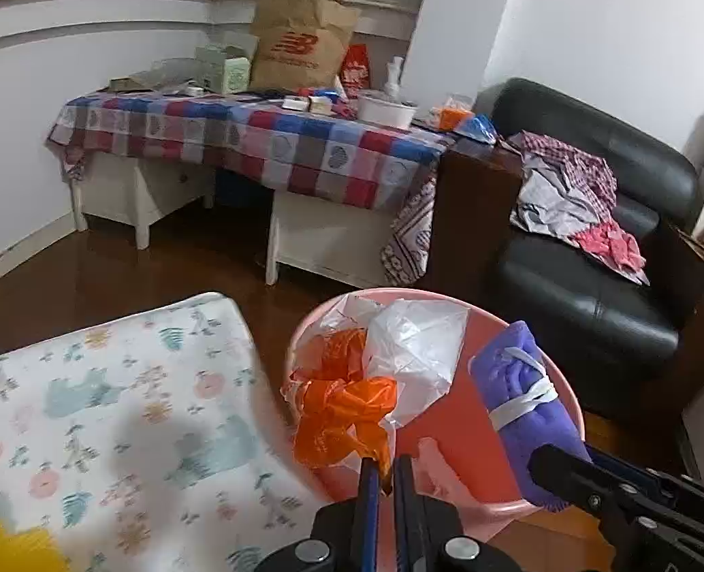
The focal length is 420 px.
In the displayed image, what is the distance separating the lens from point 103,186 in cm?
130.0

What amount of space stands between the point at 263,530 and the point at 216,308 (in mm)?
196

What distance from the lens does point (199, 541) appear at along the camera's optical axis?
0.190 metres

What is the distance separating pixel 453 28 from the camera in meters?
1.264

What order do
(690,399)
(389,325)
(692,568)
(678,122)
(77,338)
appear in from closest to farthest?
(692,568) < (389,325) < (77,338) < (690,399) < (678,122)

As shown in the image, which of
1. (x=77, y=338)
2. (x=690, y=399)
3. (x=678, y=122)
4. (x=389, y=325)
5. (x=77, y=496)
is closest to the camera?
(x=389, y=325)

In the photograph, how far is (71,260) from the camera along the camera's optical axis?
4.088 ft

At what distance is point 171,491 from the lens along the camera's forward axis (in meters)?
0.212

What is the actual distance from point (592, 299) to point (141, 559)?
0.993 metres

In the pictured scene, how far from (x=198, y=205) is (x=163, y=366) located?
156.3 centimetres

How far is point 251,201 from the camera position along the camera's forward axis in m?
1.740

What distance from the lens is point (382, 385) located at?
124 millimetres

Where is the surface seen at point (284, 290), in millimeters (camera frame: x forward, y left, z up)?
(1271, 203, -10)

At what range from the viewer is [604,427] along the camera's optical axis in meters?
0.975

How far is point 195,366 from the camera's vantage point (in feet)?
0.980

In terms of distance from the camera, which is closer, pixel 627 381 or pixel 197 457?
pixel 197 457

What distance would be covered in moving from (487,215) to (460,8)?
0.904 metres

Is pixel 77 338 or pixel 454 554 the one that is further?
pixel 77 338

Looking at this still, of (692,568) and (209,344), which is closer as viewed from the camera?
(692,568)

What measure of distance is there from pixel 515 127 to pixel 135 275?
4.254 feet

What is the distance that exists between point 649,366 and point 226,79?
150.8 cm

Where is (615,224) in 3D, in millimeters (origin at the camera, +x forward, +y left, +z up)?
(1121, -806, 228)

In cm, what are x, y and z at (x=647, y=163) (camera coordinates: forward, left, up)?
(113.1, -97.5, 47.0)
